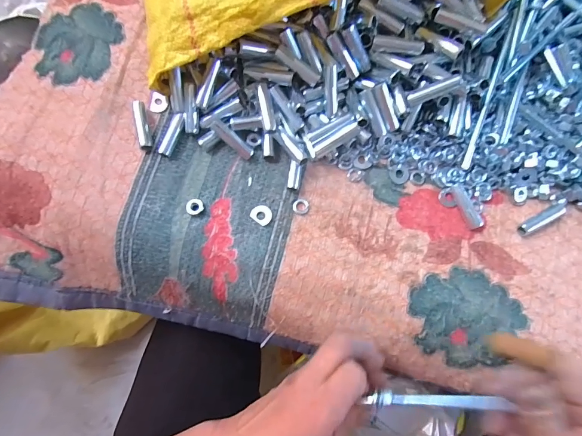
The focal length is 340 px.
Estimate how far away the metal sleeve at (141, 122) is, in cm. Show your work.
Edges: (137, 100), (148, 150)
Physical size ≈ 4.5 cm
Size in pixels = √((148 - 137)² + (150 - 100)²) = 51 px
Distance = focal length · physical size / size in pixels = 340 · 4.5 / 51 = 30.0 cm
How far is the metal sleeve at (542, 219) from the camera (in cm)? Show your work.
Edges: (518, 232), (566, 205)
Physical size ≈ 4.9 cm
Size in pixels = √((566 - 518)² + (232 - 205)²) = 55 px
Distance = focal length · physical size / size in pixels = 340 · 4.9 / 55 = 30.3 cm
